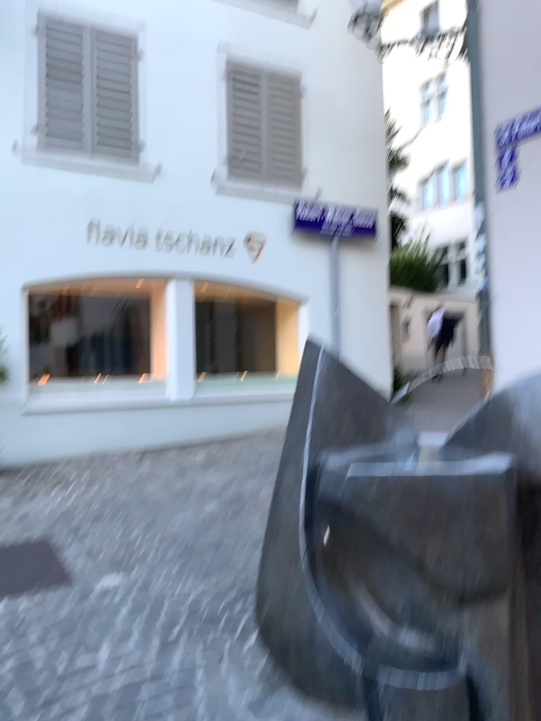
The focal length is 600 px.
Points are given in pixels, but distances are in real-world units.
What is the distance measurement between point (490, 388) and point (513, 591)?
0.58 metres

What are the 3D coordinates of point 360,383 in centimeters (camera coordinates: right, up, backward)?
(34, -11, -222)

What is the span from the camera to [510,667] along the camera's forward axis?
65.5 inches

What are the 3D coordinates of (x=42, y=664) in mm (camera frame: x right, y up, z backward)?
(-885, -1217, -2350)

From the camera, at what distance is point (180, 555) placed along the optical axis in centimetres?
337

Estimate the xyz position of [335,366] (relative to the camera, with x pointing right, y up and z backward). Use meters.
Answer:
(0.24, -0.05, -2.19)

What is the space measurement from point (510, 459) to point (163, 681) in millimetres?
1485

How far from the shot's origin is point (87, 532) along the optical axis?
12.2ft

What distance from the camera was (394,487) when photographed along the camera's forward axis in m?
1.82

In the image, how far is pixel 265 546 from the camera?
6.66 ft

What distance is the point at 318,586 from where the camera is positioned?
6.14 feet

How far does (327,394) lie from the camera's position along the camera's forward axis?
6.95 ft

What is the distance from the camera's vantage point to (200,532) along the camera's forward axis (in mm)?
3631

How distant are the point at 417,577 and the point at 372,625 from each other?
22 cm

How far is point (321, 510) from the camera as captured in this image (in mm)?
1968

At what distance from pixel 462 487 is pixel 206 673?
1.25m

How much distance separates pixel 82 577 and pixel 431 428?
2.10 m

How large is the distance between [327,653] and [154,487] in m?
2.66
